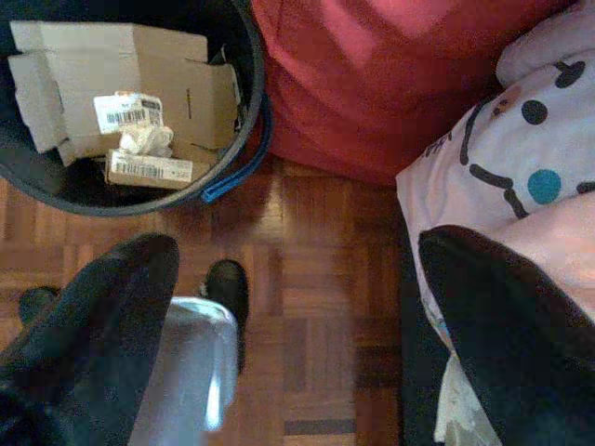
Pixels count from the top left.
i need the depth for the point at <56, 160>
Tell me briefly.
Looks like 45.1 centimeters.

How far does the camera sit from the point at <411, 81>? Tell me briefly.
38.4 centimeters from the camera.

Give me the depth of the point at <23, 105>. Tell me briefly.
About 40.2 centimeters from the camera.

